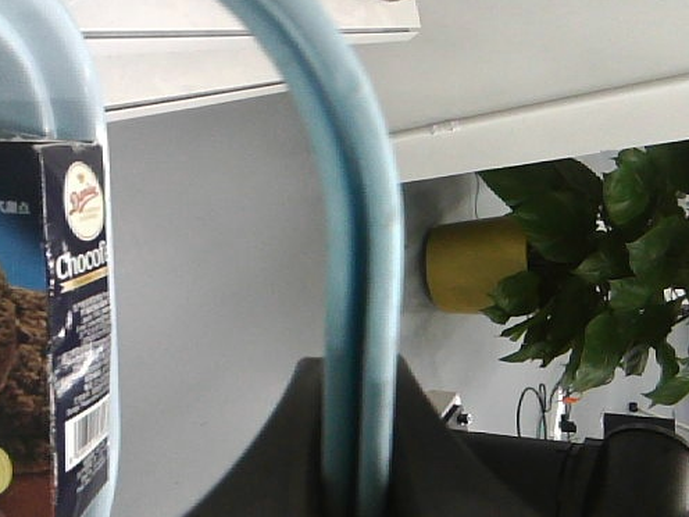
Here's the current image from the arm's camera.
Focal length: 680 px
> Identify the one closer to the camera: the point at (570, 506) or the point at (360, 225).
The point at (360, 225).
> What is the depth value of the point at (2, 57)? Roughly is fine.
23 centimetres.
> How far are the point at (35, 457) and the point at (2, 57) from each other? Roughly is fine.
13 centimetres.
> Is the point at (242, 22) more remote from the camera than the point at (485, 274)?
Nope.
